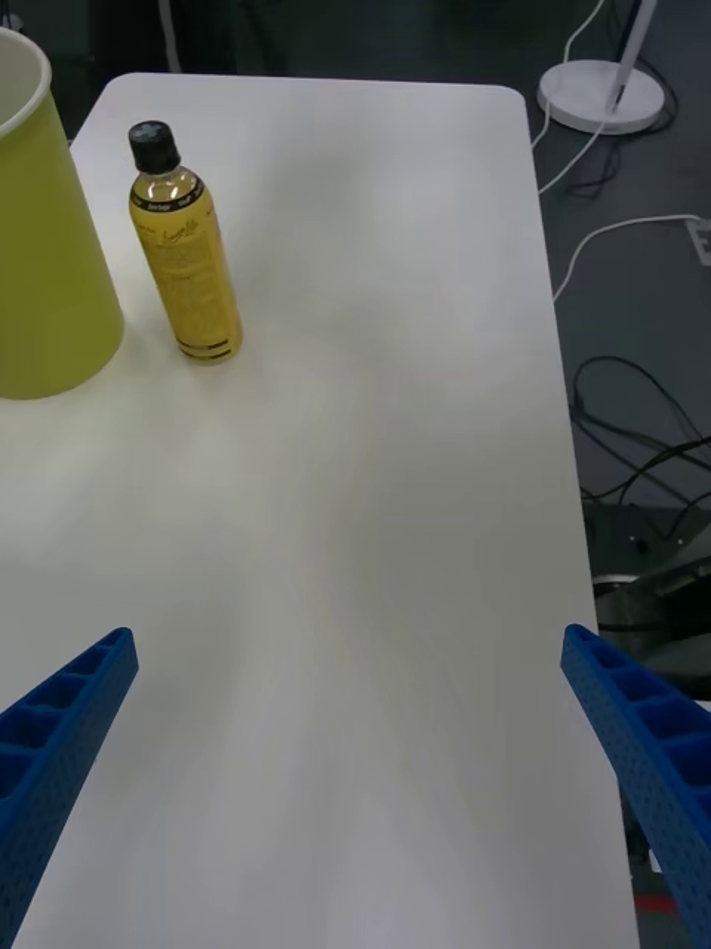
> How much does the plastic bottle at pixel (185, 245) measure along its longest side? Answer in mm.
About 199 mm.
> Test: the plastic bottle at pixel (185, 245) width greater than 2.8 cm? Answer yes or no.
Yes.
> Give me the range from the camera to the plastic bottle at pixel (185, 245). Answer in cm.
About 44.4 cm.
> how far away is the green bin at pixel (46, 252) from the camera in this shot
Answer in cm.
About 44.0 cm.
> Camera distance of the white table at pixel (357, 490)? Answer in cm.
About 47.9 cm.
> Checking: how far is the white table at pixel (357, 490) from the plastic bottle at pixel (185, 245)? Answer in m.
About 0.232 m.
